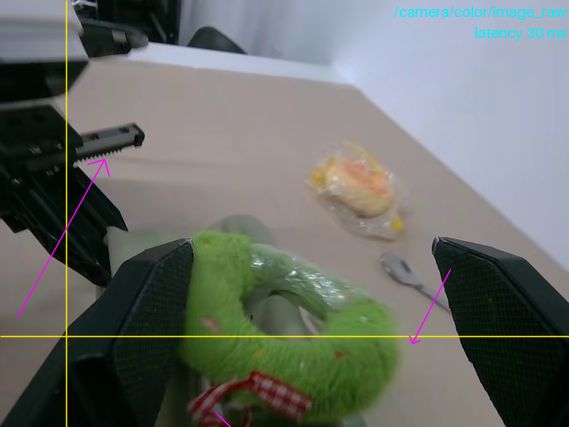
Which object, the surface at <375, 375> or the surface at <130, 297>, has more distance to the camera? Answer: The surface at <375, 375>
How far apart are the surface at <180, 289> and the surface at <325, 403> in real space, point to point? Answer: 44 millimeters
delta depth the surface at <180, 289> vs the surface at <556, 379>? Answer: 27 millimeters
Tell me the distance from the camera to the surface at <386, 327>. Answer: 101 millimeters
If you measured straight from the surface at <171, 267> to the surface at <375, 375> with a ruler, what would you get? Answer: 57 millimeters
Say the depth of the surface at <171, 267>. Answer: 84 millimeters
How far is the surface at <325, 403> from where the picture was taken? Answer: 82 millimeters
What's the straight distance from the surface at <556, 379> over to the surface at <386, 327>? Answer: 43 millimeters
